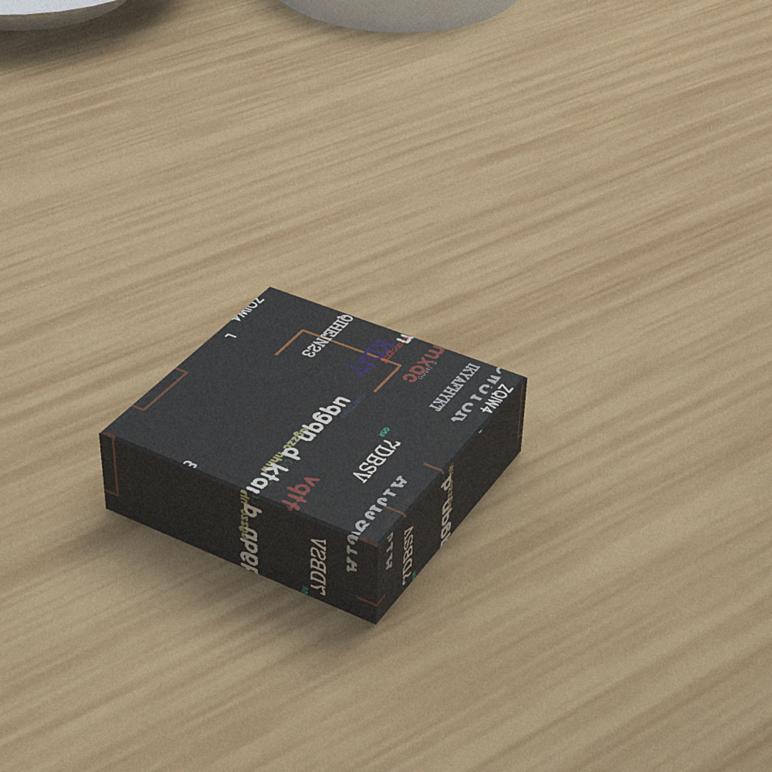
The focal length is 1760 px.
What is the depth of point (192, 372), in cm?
47.0
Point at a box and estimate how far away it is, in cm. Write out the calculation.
Pixel: (316, 450)
Edges: (164, 377), (471, 509)
Size in pixels = sqrt((471 - 164)**2 + (509 - 377)**2) = 334 px
Real size ~ 8.9 cm
Distance = focal length * real size / size in pixels = 1760 * 8.9 / 334 = 46.9 cm
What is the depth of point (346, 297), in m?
0.549
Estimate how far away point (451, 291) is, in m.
0.553
